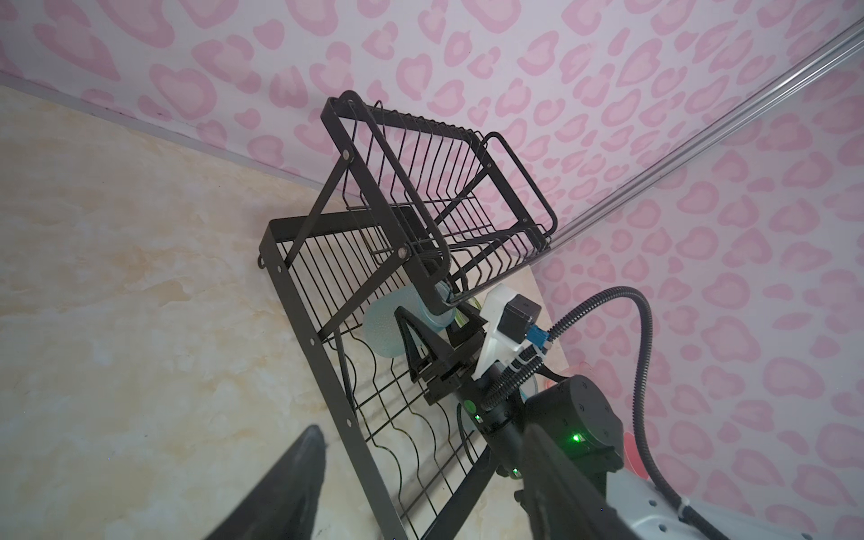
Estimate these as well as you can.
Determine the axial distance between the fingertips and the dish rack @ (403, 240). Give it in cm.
16.2

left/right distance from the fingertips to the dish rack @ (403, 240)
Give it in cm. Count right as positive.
-1.5

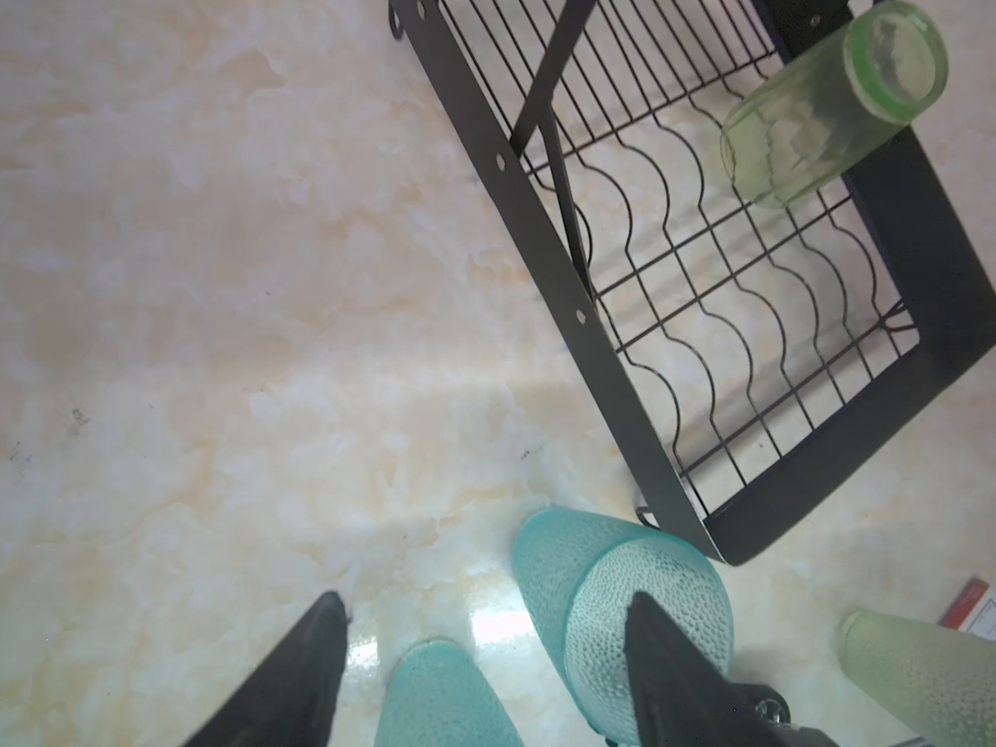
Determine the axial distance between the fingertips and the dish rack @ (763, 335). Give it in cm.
24.6

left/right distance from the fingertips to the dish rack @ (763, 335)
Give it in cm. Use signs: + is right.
22.0

